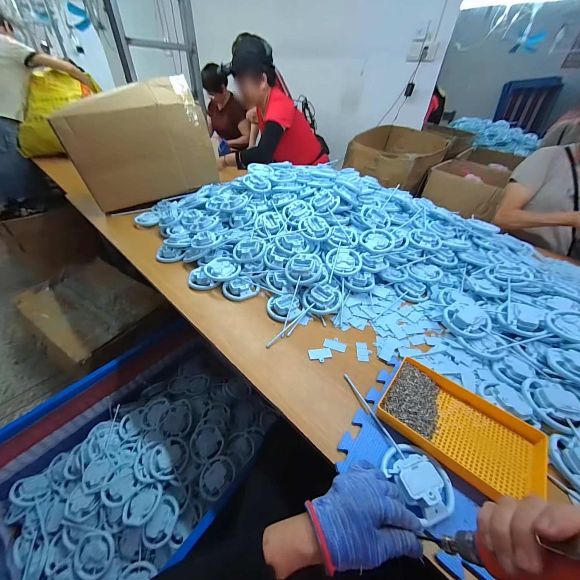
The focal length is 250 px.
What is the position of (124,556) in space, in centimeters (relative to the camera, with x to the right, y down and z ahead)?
(-46.7, 75.2, 71.4)

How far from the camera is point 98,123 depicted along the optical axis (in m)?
0.945

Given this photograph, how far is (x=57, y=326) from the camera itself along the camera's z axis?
129.4cm

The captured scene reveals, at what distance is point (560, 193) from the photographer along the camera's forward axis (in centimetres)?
107.1

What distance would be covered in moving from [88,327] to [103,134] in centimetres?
89.1

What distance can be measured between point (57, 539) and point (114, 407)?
372 mm

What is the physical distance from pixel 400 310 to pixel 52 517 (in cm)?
125.7

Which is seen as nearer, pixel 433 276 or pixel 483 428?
pixel 483 428

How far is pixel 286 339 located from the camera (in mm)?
623

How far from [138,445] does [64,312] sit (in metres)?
0.980

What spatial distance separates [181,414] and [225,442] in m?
0.177

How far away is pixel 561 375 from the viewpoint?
1.766 feet

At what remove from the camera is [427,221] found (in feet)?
3.040

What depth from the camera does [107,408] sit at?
98.9 cm

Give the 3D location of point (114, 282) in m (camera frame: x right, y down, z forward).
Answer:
(-1.052, -0.048, 1.521)

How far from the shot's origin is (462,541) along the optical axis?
24.2 centimetres

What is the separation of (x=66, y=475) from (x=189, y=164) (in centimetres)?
128.2

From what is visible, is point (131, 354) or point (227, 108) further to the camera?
point (227, 108)

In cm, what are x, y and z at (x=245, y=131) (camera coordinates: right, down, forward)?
(-41.2, -147.5, 235.6)

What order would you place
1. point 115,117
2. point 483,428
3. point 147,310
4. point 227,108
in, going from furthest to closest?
point 227,108
point 147,310
point 115,117
point 483,428

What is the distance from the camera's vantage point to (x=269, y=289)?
734 millimetres

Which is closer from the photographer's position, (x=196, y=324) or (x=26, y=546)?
(x=196, y=324)

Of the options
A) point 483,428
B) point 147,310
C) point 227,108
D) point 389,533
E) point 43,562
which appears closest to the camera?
point 389,533
